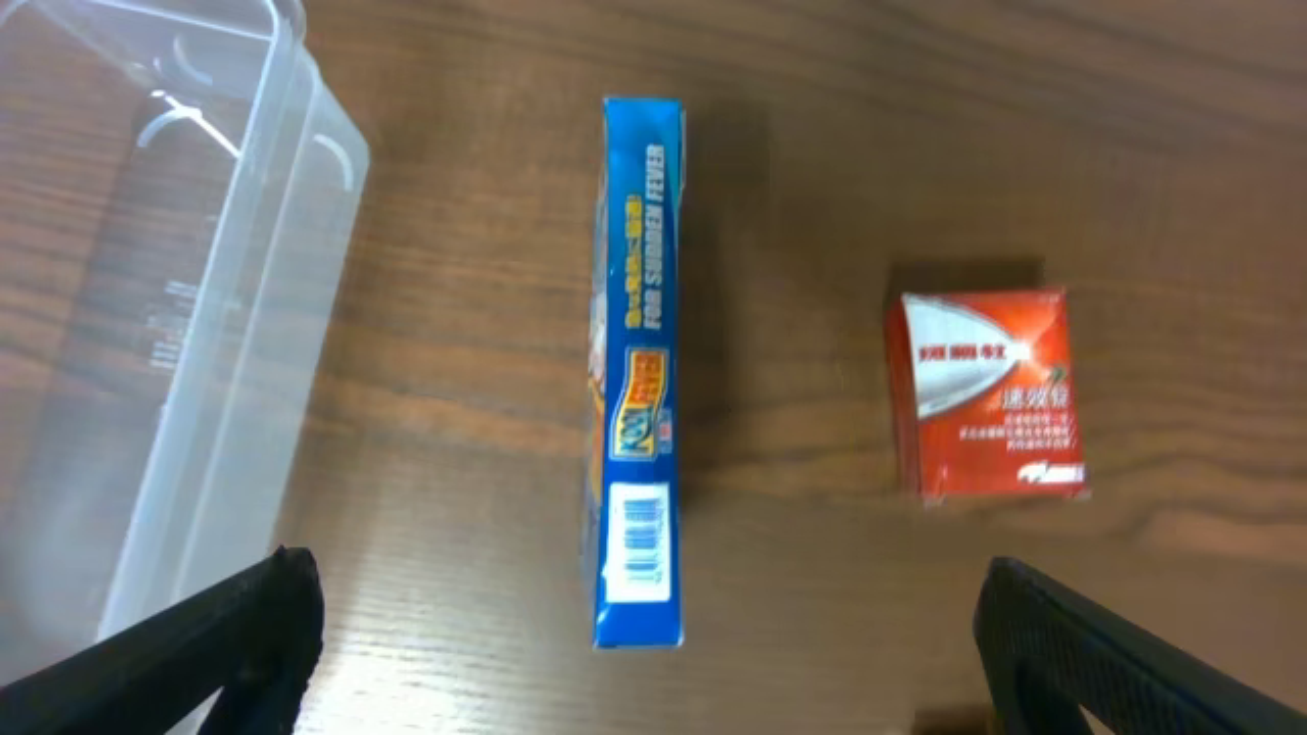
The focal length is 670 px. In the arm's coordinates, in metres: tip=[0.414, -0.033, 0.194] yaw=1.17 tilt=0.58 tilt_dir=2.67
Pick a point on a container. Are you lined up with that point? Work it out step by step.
Container: pixel (184, 150)
Going straight down, the gripper lands at: (633, 534)
Gap right in the picture ≈ -0.209 m
Gap up in the picture ≈ 0.165 m
Picture right, in the arm's axes = (cos(yaw), sin(yaw)) = (cos(1.17), sin(1.17)) = (0.390, 0.921)
Picture up, in the arm's axes = (-sin(yaw), cos(yaw)) = (-0.921, 0.390)
Move = gap right · picture right + gap up · picture up = -0.209 · (0.390, 0.921) + 0.165 · (-0.921, 0.390) = (-0.233, -0.128) m
Goal = tip + move = (0.414, -0.033) + (-0.233, -0.128) = (0.181, -0.161) m
Length of the move = √((-0.233)² + (-0.128)²) = 0.266 m
Lined up (within 0.02 m)? 0.266 ≥ 0.02, so no
